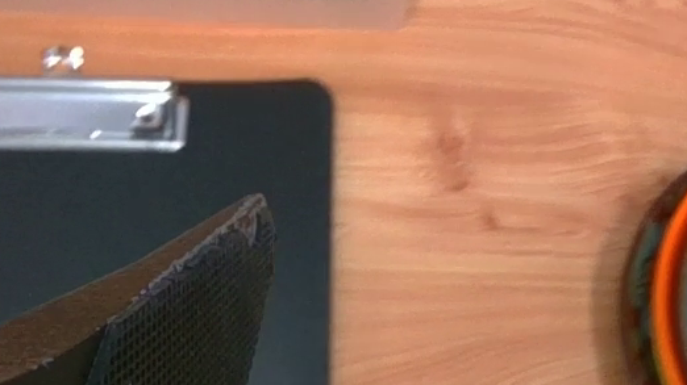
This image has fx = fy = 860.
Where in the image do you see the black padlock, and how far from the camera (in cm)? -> The camera can't see the black padlock from here.
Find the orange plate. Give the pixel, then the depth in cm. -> (666, 323), 29.7 cm
